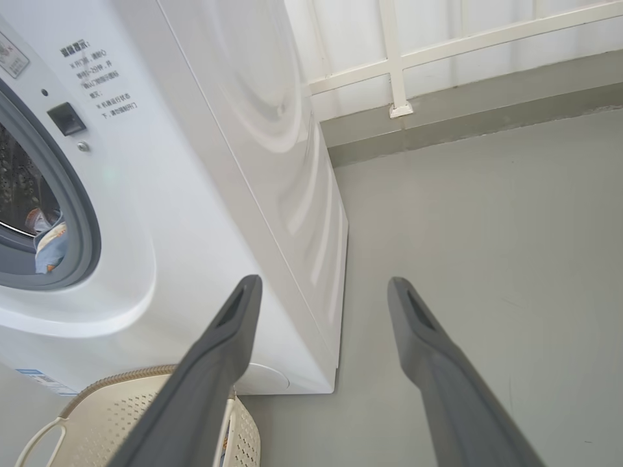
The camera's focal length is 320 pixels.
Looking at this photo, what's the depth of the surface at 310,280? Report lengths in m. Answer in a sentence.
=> The estimated depth of the surface at 310,280 from the camera is 0.427 meters.
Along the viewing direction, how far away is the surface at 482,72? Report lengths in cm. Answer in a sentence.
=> The distance between the lens and the surface at 482,72 is 97.8 centimeters.
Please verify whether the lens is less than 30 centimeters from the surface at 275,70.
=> No.
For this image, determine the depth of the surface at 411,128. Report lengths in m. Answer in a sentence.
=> Relative to the camera, the surface at 411,128 sits at a depth of 0.896 meters.
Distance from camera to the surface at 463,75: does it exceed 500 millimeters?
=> Yes.
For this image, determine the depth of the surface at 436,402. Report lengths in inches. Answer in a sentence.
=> The camera sees the surface at 436,402 at a depth of 2.7 inches.
